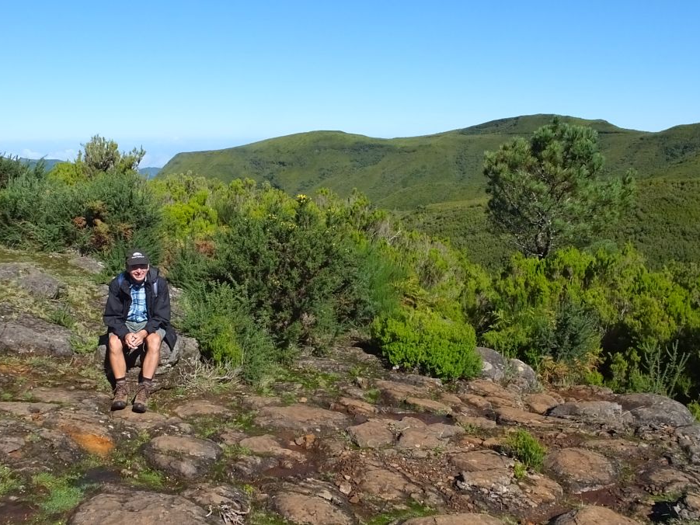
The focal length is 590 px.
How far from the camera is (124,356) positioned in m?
5.60

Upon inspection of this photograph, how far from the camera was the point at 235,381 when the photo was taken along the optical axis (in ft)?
19.8

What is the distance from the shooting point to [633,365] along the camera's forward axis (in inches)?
346

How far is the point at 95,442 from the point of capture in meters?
4.19

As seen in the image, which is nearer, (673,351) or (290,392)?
(290,392)

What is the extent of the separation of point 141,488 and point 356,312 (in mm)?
5125

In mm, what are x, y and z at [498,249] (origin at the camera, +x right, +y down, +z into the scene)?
(11474, -992, 46182)

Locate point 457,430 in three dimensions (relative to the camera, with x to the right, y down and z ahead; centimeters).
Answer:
(98, 154, 544)

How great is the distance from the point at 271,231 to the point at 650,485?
16.2 ft

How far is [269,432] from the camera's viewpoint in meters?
4.93

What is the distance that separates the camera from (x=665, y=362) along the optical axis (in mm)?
8867

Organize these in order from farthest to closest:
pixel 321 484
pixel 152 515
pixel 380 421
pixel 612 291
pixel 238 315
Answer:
pixel 612 291, pixel 238 315, pixel 380 421, pixel 321 484, pixel 152 515

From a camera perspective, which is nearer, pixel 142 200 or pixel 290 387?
pixel 290 387

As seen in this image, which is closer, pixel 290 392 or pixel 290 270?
pixel 290 392

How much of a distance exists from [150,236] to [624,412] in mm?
7088

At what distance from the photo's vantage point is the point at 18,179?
10.2 m

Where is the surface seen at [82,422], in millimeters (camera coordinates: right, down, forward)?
(-2043, 1220, 4414)

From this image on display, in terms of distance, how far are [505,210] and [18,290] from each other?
71.4 feet

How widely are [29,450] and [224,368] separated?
7.78 ft

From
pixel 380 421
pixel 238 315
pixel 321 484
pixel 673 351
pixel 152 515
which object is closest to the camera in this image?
pixel 152 515

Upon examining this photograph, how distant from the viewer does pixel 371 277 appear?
901 centimetres

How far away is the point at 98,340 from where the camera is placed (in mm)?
6024

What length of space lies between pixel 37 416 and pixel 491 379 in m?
5.19
